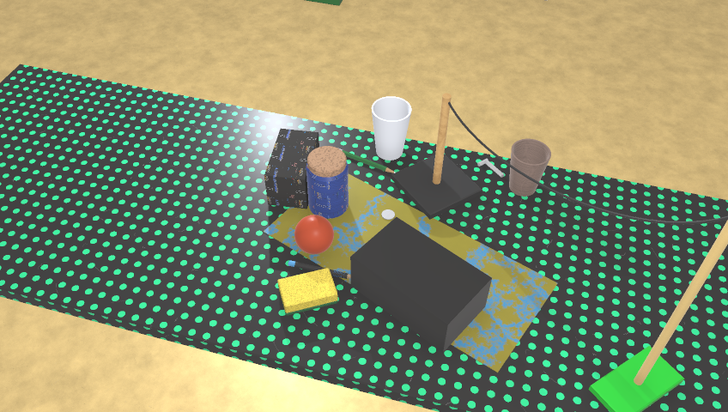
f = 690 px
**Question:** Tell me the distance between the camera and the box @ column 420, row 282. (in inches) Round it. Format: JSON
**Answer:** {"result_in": 41}

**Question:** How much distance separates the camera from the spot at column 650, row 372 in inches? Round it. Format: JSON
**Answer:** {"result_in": 40}

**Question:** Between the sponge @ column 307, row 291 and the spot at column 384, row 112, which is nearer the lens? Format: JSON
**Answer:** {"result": "sponge @ column 307, row 291"}

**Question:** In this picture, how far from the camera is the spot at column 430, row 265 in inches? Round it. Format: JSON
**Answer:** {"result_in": 42}

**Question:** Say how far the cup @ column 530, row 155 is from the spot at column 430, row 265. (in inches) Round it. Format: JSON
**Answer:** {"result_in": 14}

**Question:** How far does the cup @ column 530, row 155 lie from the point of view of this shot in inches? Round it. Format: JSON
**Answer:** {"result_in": 50}

